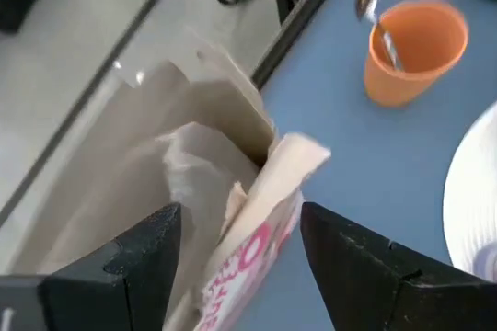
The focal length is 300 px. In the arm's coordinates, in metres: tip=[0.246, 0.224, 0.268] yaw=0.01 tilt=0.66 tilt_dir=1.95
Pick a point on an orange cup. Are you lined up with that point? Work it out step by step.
Orange cup: at (425, 24)
Spot straight below the gripper: (285, 239)
Error right in the picture ≈ 0.151 m
Error up in the picture ≈ 0.199 m
Picture right, in the arm's axes = (cos(yaw), sin(yaw)) = (cos(0.01), sin(0.01)) = (1.000, 0.010)
Picture up, in the arm's axes = (-sin(yaw), cos(yaw)) = (-0.010, 1.000)
Move = error right × picture right + error up × picture up = 0.151 × (1.000, 0.010) + 0.199 × (-0.010, 1.000) = (0.149, 0.201) m
Target = tip + move = (0.246, 0.224) + (0.149, 0.201) = (0.395, 0.425) m
Distance to move = √(0.149² + 0.201²) = 0.250 m
Lined up (within 0.02 m)? 0.250 ≥ 0.02, so no
